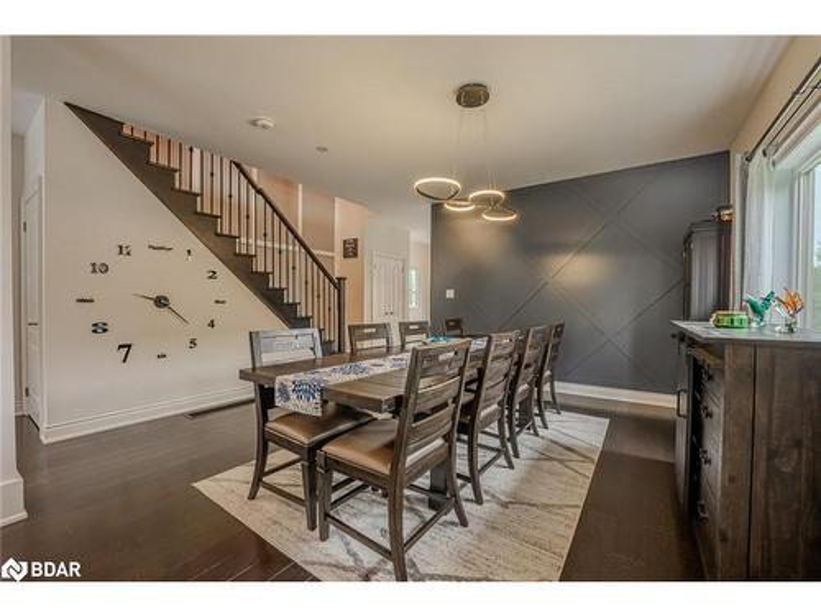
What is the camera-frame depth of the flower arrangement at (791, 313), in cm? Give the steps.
Edges: (784, 289), (797, 328)
Real span across the line of sight ≈ 18.6 cm
Span in pixels = √((797 - 784)² + (328 - 289)²) = 41 px
Focal length ≈ 370 px
Depth = focal length · real span / span in pixels = 370 · 18.6 / 41 = 167.9 cm
